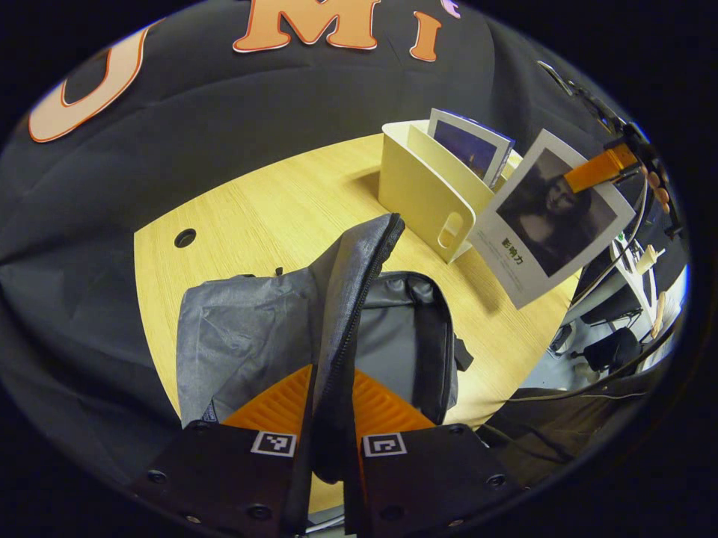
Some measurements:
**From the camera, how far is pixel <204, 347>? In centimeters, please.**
26.6 centimeters

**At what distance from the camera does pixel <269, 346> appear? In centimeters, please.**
28.5 centimeters

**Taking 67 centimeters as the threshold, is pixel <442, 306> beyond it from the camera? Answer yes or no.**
no

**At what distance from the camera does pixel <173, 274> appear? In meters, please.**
0.359 meters

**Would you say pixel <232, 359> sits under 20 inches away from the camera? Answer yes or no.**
yes

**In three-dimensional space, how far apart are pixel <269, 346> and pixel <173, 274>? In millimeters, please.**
272 millimeters

